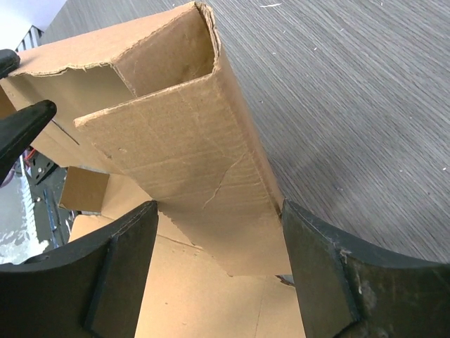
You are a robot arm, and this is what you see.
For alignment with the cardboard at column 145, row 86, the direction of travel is left.
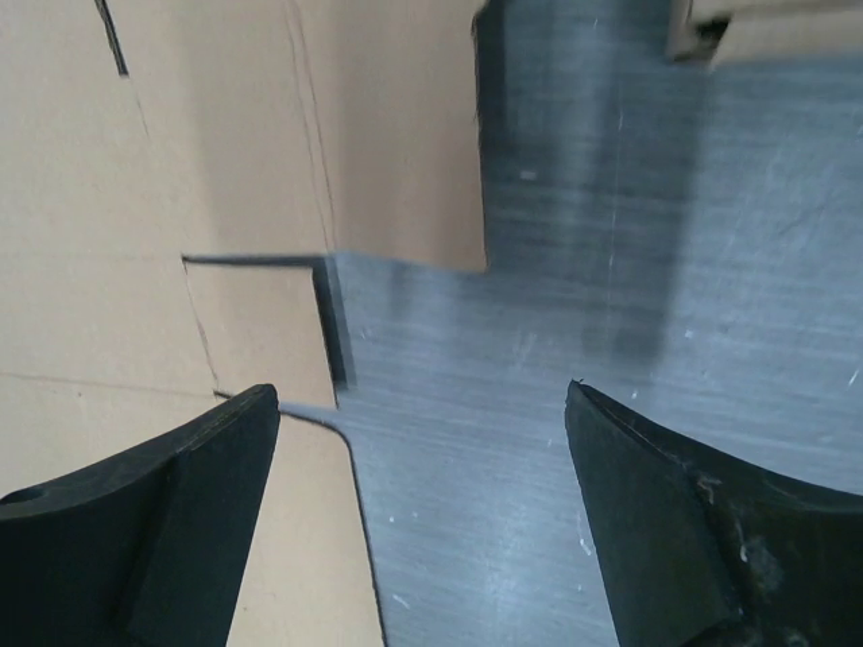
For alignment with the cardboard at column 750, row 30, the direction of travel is right.
